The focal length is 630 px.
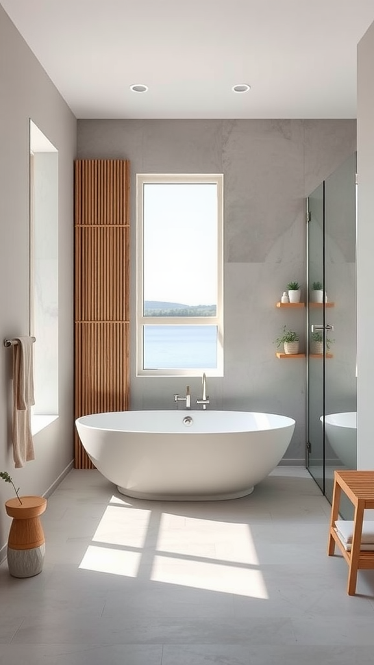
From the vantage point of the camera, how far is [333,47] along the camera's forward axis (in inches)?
152

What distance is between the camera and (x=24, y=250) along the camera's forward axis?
3783 millimetres

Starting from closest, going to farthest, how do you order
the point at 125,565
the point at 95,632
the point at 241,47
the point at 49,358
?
the point at 95,632 < the point at 125,565 < the point at 241,47 < the point at 49,358

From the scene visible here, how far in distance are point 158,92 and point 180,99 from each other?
8.7 inches

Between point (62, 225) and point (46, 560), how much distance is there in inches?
101

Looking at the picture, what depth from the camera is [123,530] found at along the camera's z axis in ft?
12.2

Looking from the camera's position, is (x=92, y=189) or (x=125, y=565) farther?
(x=92, y=189)

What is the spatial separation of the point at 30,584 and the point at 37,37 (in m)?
3.05

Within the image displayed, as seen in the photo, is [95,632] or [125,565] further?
[125,565]

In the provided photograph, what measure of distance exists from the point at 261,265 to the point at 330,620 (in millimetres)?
3214

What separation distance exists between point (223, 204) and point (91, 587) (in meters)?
3.36

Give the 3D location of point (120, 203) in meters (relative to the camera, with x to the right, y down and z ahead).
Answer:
(-0.55, -1.07, 5.23)

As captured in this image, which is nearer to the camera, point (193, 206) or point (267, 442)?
point (267, 442)

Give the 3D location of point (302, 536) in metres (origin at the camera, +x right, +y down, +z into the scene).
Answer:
(0.68, 1.19, 3.66)

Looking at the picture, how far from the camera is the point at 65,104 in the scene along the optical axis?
16.0 feet

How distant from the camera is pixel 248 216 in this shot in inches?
209

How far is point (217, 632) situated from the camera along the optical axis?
2.54 m

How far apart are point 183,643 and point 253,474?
1.84m

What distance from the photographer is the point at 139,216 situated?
5.39m

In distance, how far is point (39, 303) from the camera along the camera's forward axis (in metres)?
4.68

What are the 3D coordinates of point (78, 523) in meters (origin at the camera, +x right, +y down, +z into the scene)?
(-0.67, 1.18, 3.88)

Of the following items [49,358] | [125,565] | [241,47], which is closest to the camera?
[125,565]

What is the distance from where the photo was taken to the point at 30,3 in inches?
130
